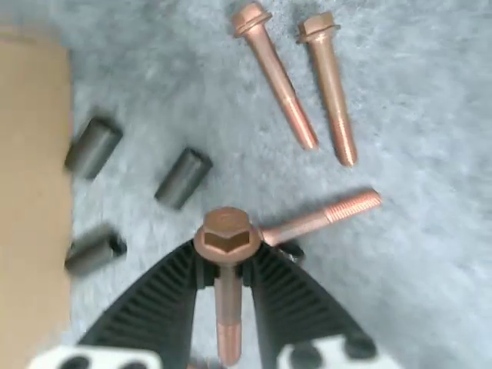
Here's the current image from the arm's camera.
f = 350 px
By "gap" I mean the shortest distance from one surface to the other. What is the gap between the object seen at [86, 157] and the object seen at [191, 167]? approx. 0.031 m
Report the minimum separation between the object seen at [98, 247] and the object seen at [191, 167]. approx. 0.041 m
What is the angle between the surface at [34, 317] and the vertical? approx. 0°
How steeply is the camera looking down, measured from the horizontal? approx. 72°
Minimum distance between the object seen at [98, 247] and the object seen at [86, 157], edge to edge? approx. 0.036 m
